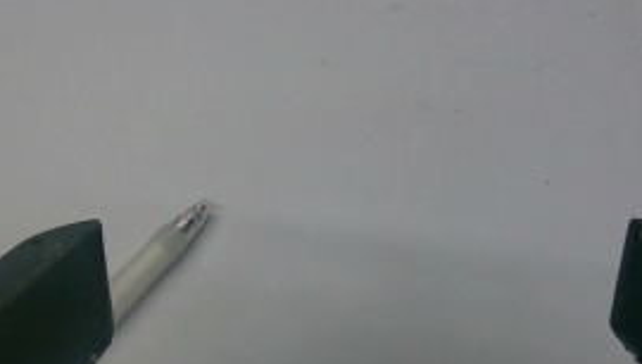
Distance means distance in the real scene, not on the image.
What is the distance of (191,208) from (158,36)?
10.7cm

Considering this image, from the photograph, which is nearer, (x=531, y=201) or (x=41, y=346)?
(x=41, y=346)

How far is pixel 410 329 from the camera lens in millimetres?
164

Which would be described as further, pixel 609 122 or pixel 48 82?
pixel 48 82

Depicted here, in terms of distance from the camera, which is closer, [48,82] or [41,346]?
[41,346]

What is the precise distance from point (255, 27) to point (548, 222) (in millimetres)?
157

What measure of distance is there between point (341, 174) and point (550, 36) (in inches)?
4.88

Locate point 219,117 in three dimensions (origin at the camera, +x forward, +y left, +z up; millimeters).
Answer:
(218, 42, 27)

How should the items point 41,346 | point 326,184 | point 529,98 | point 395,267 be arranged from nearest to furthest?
point 41,346 → point 395,267 → point 326,184 → point 529,98

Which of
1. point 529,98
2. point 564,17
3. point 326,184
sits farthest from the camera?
point 564,17

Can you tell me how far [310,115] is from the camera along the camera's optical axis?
0.712ft

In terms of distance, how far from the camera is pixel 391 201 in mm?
192

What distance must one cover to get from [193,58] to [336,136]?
81mm

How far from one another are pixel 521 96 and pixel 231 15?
141mm

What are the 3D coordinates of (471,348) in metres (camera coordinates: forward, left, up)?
(0.160, -0.047, -0.052)

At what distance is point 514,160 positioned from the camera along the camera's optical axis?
201 mm

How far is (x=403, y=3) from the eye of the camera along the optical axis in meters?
0.257

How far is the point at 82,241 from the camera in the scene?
79mm

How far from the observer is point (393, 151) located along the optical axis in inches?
8.07

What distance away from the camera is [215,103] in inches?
8.75

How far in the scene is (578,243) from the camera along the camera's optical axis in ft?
0.592

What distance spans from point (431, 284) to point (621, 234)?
0.071 meters

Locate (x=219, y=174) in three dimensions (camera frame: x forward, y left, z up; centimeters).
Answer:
(20.0, 3.9, 0.3)
